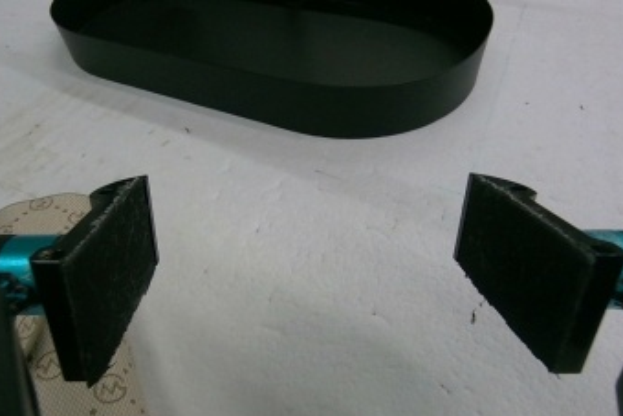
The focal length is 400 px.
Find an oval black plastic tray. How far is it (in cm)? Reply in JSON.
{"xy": [330, 68], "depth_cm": 24.6}
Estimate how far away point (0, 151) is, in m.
0.221
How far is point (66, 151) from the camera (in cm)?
21.6
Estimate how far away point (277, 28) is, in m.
0.287
